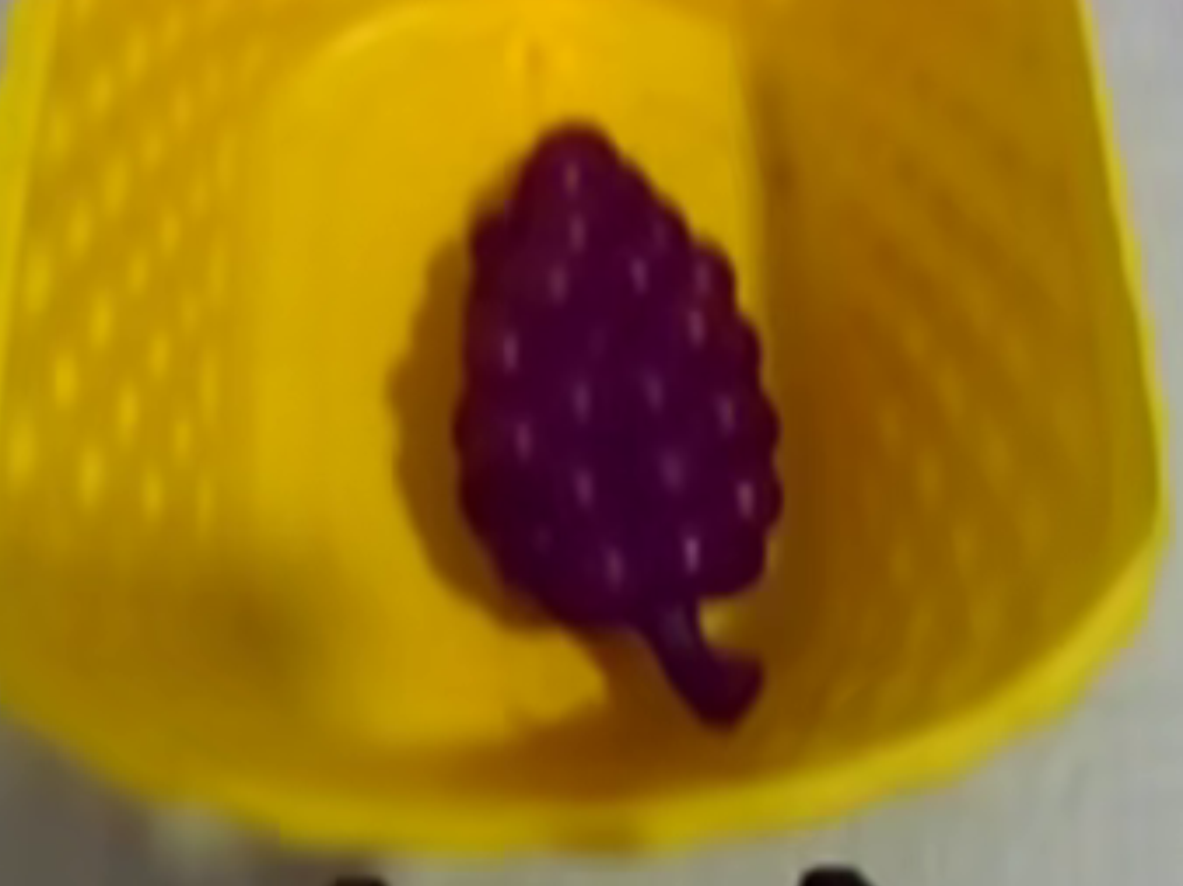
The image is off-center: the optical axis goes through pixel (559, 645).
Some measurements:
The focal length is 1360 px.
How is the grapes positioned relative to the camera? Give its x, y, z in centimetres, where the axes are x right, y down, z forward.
(1.1, -4.6, 27.0)
